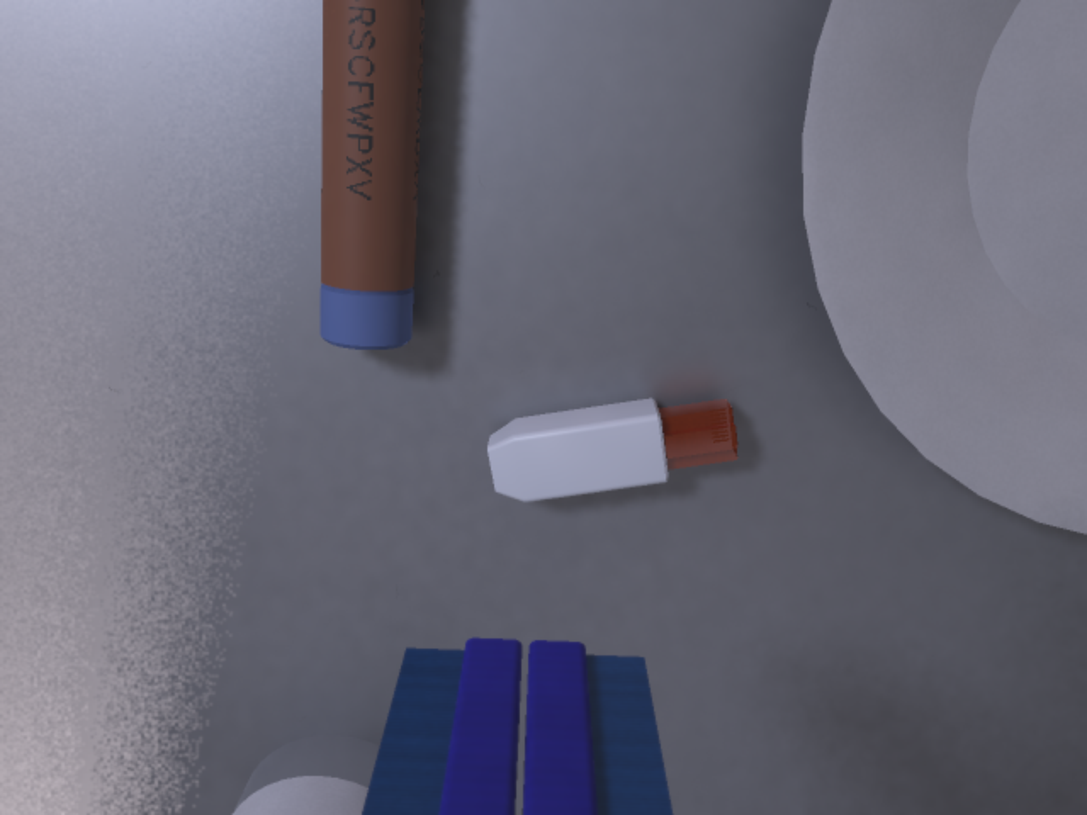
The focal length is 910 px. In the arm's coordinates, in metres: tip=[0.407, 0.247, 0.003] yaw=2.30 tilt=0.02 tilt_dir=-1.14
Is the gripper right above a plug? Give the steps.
Plug: at (607, 447)
Going straight down, the gripper lands at: (541, 439)
Gap right in the image ≈ 0.014 m
Gap up in the image ≈ -0.001 m
Image right, in the arm's axes = (cos(yaw), sin(yaw)) = (cos(2.30), sin(2.30)) = (-0.666, 0.746)
Image up, in the arm's axes = (-sin(yaw), cos(yaw)) = (-0.746, -0.666)
Move = gap right * image right + gap up * image up = 0.014 * (-0.666, 0.746) + (-0.001) * (-0.746, -0.666) = (-0.009, 0.011) m
Goal = tip + move = (0.407, 0.247) + (-0.009, 0.011) = (0.398, 0.258) m
Distance to move = sqrt((-0.009)^2 + 0.011^2) = 0.014 m
Lined up (within 0.02 m)? 0.014 < 0.02, so yes
